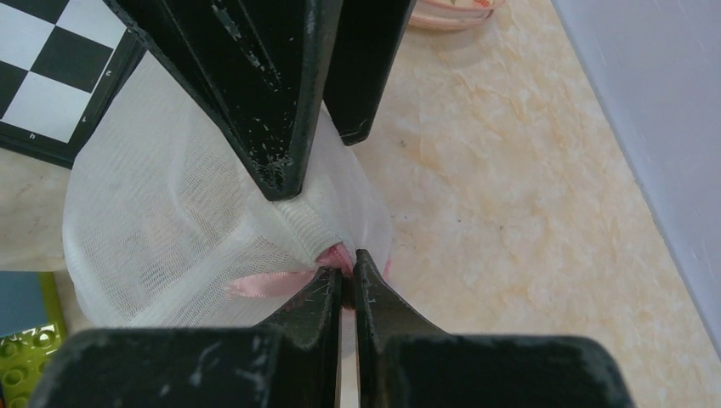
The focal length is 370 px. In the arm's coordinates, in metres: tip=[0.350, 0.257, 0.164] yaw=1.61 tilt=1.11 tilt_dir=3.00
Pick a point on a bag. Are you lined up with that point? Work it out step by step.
Bag: at (191, 254)
Where the gripper would land if it went straight down: (289, 270)
Offset right in the image: about -0.059 m
Offset up in the image: about -0.001 m
Image right, in the arm's axes = (cos(yaw), sin(yaw)) = (cos(1.61), sin(1.61)) = (-0.039, 0.999)
Image up, in the arm's axes = (-sin(yaw), cos(yaw)) = (-0.999, -0.039)
Move = offset right * image right + offset up * image up = -0.059 * (-0.039, 0.999) + (-0.001) * (-0.999, -0.039) = (0.003, -0.059) m
Goal = tip + move = (0.350, 0.257) + (0.003, -0.059) = (0.353, 0.198) m
Distance to move = sqrt(0.003^2 + (-0.059)^2) = 0.059 m
Lined up (within 0.02 m)? 0.059 >= 0.02, so no
